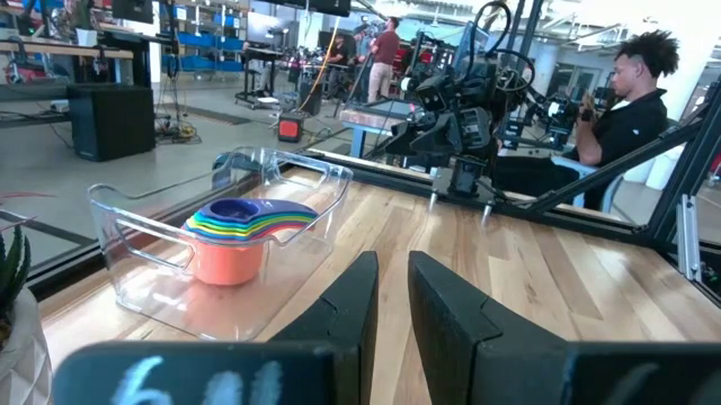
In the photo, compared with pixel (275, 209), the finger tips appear lower.
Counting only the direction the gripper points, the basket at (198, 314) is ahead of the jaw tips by 188 mm.
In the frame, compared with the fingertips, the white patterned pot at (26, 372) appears lower.
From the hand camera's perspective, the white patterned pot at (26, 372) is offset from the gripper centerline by 51 mm down.
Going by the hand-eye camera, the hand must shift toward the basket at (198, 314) down.
